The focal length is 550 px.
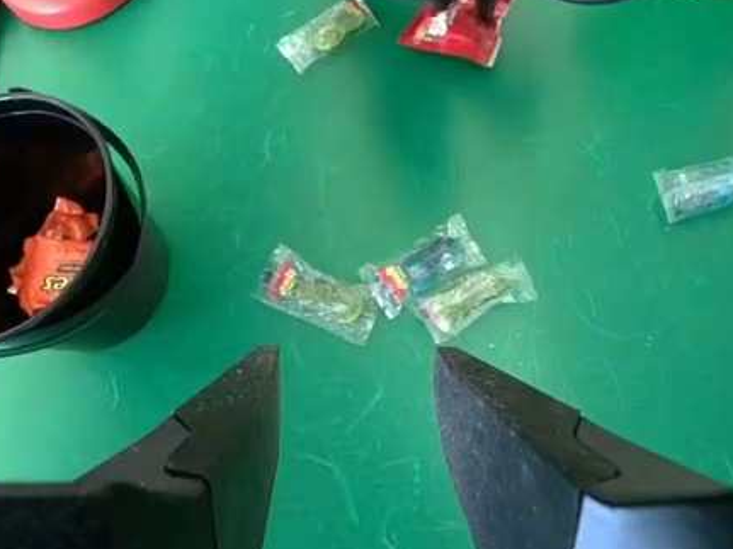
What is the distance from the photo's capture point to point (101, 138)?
276 mm

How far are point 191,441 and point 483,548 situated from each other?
5.0cm

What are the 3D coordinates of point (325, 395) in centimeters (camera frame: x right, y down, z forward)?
(-2.7, 7.5, 34.4)

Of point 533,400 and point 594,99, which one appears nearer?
point 533,400

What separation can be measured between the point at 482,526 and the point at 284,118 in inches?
14.32

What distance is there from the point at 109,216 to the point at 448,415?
0.23 metres

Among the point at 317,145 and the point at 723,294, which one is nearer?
the point at 723,294

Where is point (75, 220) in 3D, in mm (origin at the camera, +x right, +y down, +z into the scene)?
(-209, -39, 374)

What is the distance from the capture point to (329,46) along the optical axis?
41.9 cm

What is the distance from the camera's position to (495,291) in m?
0.35

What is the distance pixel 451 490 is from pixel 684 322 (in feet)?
0.56

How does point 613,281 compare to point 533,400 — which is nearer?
point 533,400

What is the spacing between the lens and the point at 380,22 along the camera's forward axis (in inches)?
16.68

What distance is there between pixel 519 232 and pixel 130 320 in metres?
0.26

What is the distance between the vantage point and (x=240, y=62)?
0.42 m

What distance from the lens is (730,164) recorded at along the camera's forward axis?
1.210 feet

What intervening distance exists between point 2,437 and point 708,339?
0.45 meters

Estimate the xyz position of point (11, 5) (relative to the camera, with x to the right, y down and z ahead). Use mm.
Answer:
(-304, -231, 438)

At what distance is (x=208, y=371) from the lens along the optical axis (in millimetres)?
353

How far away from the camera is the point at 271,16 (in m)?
0.43

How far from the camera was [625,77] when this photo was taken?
396 millimetres

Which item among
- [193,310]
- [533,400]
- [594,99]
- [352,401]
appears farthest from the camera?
[594,99]

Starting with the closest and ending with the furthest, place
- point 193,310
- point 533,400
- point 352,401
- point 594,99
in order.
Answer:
1. point 533,400
2. point 352,401
3. point 193,310
4. point 594,99
